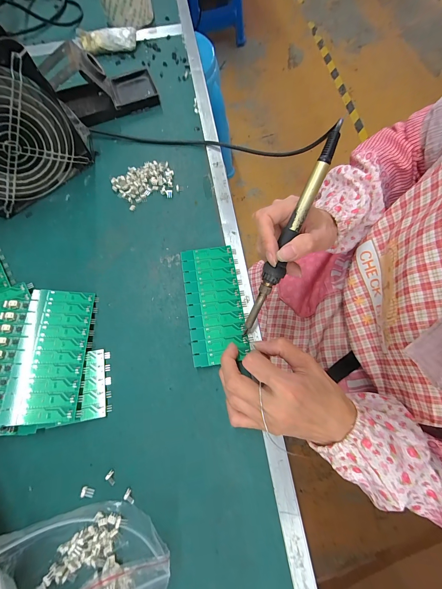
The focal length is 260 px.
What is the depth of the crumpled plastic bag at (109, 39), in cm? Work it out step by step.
Edge pixels: (75, 42), (136, 37)
Physical size across the line of sight: about 10.5 cm
Size in the image = sqrt((136 - 75)^2 + (42 - 37)^2) = 61 px
Distance = focal length * physical size / size in the image = 260 * 10.5 / 61 = 44.8 cm
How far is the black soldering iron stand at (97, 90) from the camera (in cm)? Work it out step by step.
Edge pixels: (64, 41), (135, 111)
Physical size across the line of sight: about 14.7 cm
Size in the image = sqrt((135 - 64)^2 + (111 - 41)^2) = 100 px
Distance = focal length * physical size / size in the image = 260 * 14.7 / 100 = 38.2 cm
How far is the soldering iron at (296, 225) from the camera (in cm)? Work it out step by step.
Edge pixels: (338, 120), (249, 332)
Physical size across the line of sight: about 22.3 cm
Size in the image = sqrt((338 - 249)^2 + (332 - 120)^2) = 230 px
Distance = focal length * physical size / size in the image = 260 * 22.3 / 230 = 25.2 cm
